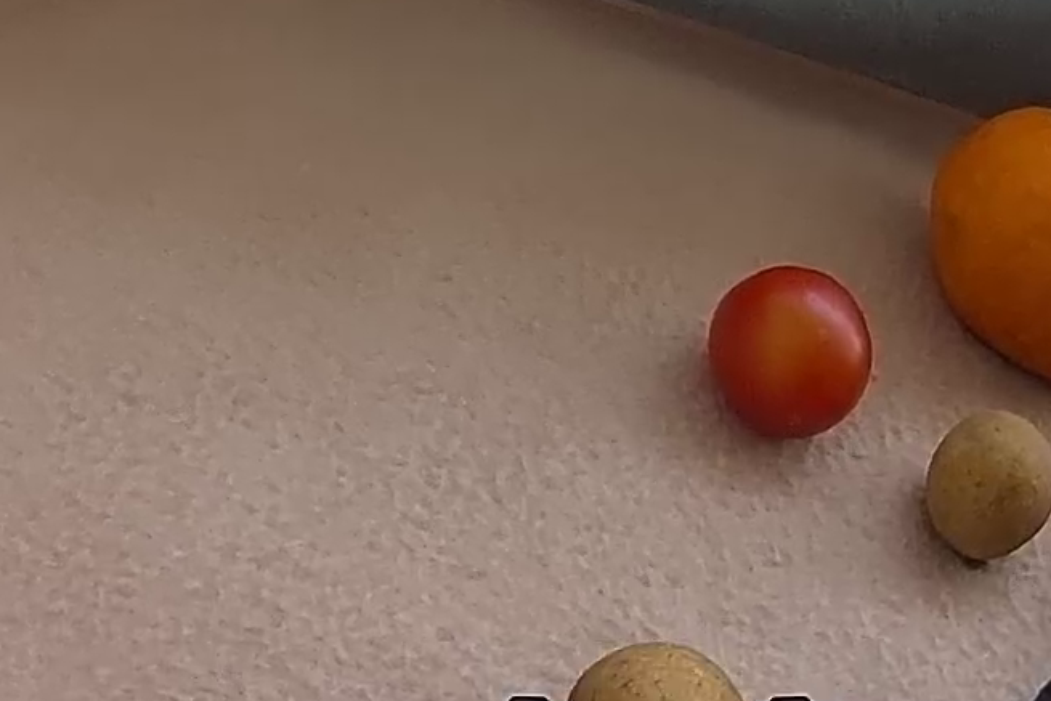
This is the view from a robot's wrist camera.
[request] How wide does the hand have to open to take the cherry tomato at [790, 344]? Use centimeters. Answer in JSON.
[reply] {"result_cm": 3.1}
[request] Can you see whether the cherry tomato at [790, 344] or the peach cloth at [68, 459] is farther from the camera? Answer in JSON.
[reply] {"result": "cherry tomato"}
